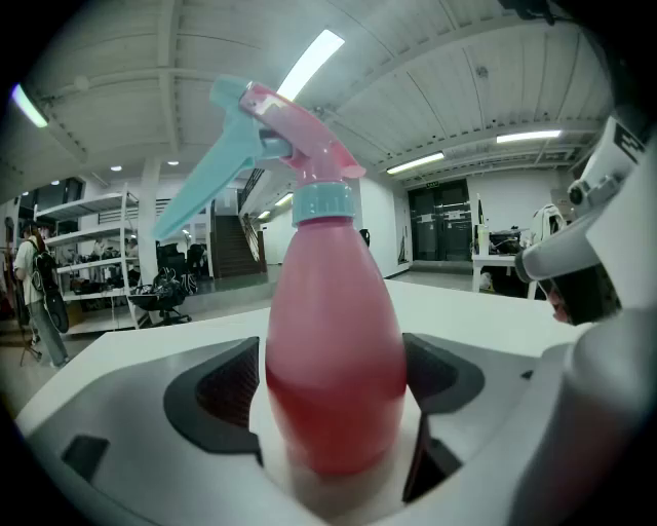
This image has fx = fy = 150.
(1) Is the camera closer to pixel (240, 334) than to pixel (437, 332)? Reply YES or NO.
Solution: NO.
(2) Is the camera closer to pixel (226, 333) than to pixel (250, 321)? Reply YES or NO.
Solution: YES.
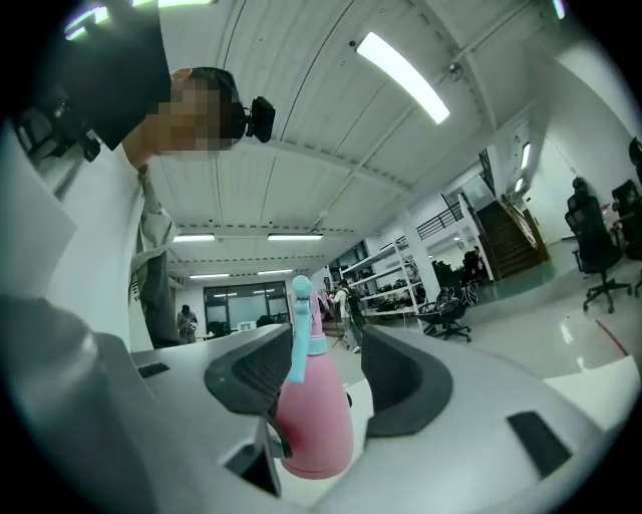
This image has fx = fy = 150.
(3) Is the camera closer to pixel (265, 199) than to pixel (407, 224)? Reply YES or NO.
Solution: YES.
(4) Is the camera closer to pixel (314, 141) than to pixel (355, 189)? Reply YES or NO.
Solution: YES.
